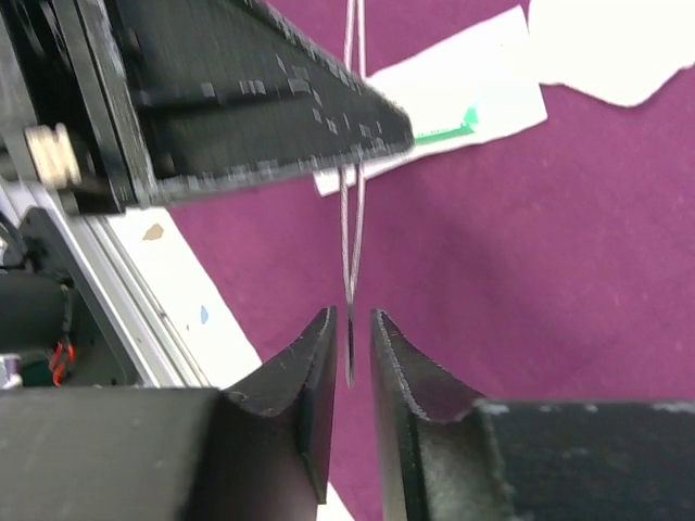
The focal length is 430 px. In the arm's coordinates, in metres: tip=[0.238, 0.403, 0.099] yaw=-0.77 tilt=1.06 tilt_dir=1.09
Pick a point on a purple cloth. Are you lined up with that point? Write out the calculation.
Purple cloth: at (529, 255)
Going straight down, the gripper lands at: (423, 318)
Offset right in the picture ~ 0.052 m
Offset up in the picture ~ 0.028 m
Picture right, in the arm's axes = (cos(yaw), sin(yaw)) = (cos(-0.77), sin(-0.77)) = (0.718, -0.696)
Picture up, in the arm's axes = (-sin(yaw), cos(yaw)) = (0.696, 0.718)
Move = offset right * picture right + offset up * picture up = 0.052 * (0.718, -0.696) + 0.028 * (0.696, 0.718) = (0.057, -0.016) m
Target = tip + move = (0.238, 0.403) + (0.057, -0.016) = (0.295, 0.387) m
Distance to move = sqrt(0.057**2 + (-0.016)**2) = 0.059 m
Lined up (within 0.02 m)? 0.059 >= 0.02, so no
